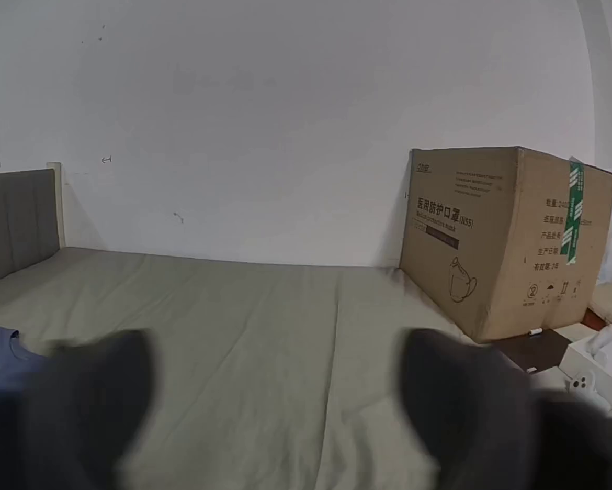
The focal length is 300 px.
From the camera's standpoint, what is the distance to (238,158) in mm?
1064

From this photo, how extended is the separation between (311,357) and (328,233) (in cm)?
64.0

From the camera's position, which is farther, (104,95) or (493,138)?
(493,138)

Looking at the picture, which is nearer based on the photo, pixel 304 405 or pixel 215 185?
pixel 304 405

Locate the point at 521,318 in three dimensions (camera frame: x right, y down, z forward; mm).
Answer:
(593, 219, 678)

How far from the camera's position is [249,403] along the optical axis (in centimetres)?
46.6

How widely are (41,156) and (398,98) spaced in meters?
1.605

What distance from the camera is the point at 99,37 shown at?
32.91 inches

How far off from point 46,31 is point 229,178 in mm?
1213

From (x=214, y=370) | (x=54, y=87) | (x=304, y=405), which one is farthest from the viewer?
(x=54, y=87)

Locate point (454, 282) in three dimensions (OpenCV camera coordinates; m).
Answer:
(0.447, 0.121, 0.830)

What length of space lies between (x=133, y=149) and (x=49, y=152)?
18.27 inches

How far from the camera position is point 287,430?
1.376ft

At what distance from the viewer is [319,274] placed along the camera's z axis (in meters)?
1.099

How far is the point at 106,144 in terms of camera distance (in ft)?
3.212

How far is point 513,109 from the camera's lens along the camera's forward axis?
1089 millimetres

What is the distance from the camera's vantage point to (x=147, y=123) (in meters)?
0.980

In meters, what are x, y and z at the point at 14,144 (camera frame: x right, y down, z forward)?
(-1.399, -0.434, 0.898)

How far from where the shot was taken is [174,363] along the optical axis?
0.529 meters

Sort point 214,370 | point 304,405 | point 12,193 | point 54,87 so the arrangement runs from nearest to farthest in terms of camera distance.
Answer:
1. point 304,405
2. point 214,370
3. point 12,193
4. point 54,87

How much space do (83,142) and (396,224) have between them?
137.6 centimetres

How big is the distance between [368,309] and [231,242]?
594mm

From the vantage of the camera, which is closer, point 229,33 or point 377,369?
point 377,369
